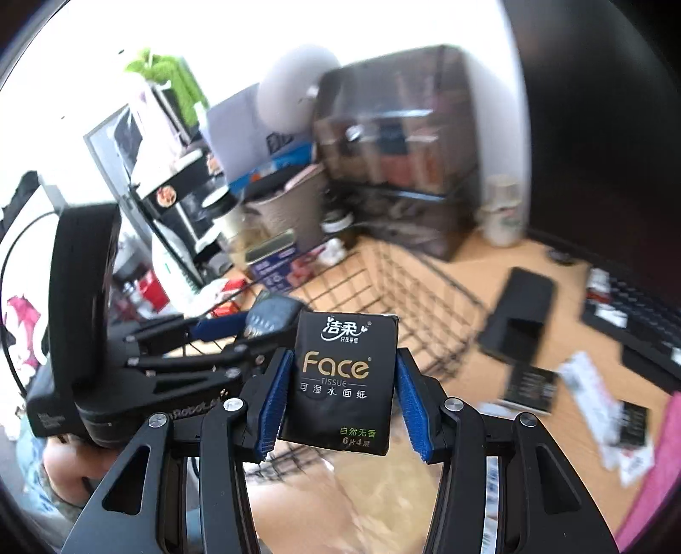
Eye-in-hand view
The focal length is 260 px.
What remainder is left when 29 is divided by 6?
The remainder is 5, because 6 times 4 is 24 and 29 minus 24 is 5.
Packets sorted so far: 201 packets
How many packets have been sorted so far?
So far, 201 packets have been sorted.
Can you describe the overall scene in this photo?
A cluttered wood-coloured desk holds a wire basket, a dark see-through storage case, a keyboard and various small items, with a large dark screen on the right. In the foreground, black gripper jaws with blue pads hold a small black packet labelled "Face". Another black device and part of a person's hand can be seen on the left.
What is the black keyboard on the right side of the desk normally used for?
Typing on a computer
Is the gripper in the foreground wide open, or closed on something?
Closed on a small black packet
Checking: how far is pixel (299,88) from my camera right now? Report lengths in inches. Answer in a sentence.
The camera's distance to pixel (299,88) comes out to 14.6 inches.
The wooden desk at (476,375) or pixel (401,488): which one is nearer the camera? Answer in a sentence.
Between pixel (401,488) and the wooden desk at (476,375), the nearer to the camera turns out to be pixel (401,488).
